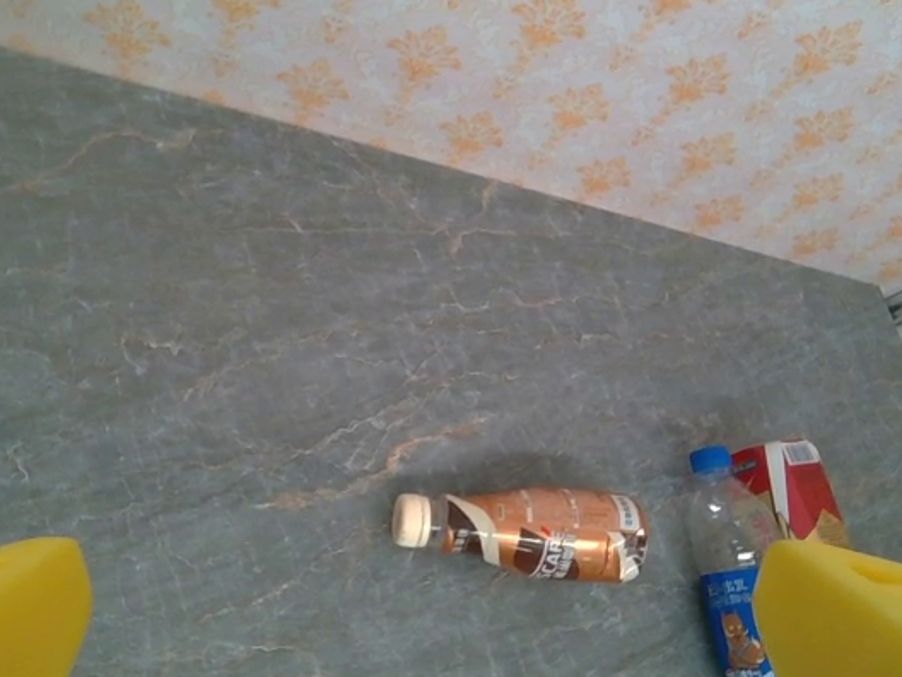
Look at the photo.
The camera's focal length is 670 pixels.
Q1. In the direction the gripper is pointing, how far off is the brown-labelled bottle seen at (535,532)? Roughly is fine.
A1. 25cm

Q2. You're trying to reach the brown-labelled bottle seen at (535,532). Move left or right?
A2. right

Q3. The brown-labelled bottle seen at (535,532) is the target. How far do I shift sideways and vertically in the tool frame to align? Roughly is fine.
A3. right by 7cm and down by 23cm

